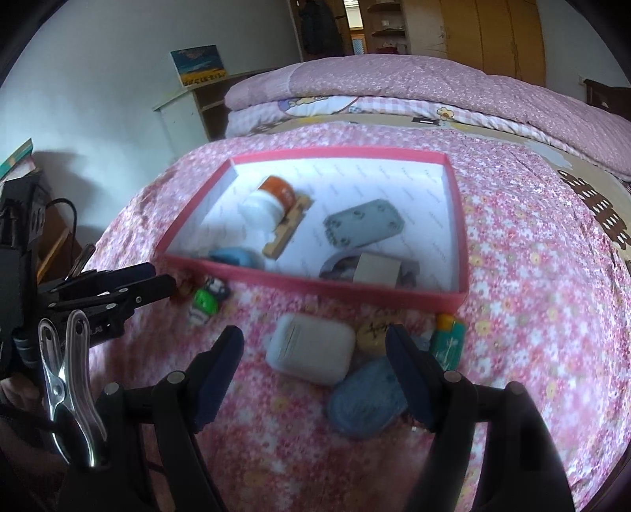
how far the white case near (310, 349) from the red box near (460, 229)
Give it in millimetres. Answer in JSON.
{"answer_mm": 142}
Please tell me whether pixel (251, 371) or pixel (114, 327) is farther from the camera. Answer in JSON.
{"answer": "pixel (251, 371)"}
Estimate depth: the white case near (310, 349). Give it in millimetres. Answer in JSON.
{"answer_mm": 144}
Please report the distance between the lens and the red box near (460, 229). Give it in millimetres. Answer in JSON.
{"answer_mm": 164}
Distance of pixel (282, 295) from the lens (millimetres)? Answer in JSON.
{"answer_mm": 190}
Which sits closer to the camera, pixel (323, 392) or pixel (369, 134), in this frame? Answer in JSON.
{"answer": "pixel (323, 392)"}
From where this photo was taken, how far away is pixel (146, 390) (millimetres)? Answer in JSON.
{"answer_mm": 62}
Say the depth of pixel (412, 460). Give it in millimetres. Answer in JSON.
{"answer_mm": 103}
